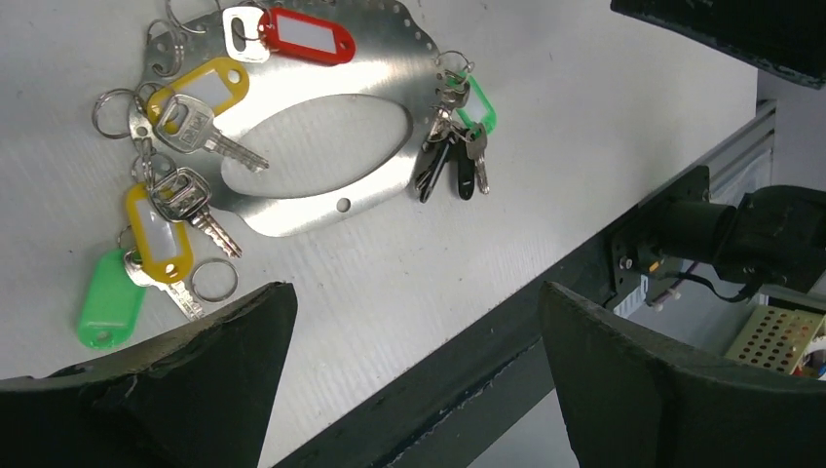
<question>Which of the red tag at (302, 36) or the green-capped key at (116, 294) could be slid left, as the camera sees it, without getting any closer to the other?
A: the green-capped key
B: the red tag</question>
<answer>A</answer>
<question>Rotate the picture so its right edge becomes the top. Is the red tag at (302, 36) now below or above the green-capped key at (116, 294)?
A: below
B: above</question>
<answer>B</answer>
